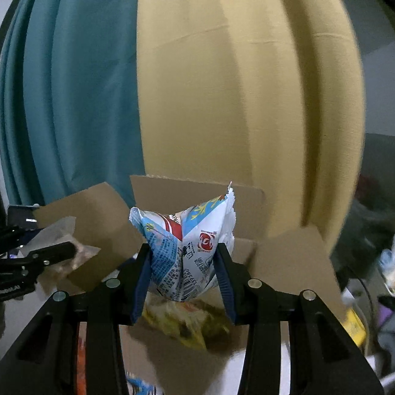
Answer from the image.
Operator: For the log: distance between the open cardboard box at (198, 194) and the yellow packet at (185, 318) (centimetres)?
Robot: 20.8 centimeters.
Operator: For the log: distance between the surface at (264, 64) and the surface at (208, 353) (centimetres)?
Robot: 38.5 centimeters.
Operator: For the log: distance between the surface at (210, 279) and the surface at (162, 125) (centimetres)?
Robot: 26.8 centimeters.
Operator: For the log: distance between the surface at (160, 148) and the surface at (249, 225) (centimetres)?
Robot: 21.1 centimeters.
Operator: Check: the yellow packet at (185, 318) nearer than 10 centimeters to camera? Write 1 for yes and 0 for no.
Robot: 0
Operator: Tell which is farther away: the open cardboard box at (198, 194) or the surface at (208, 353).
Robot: The open cardboard box at (198, 194).
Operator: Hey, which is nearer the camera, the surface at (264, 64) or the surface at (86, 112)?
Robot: The surface at (264, 64).
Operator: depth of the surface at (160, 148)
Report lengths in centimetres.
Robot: 32.5 centimeters.
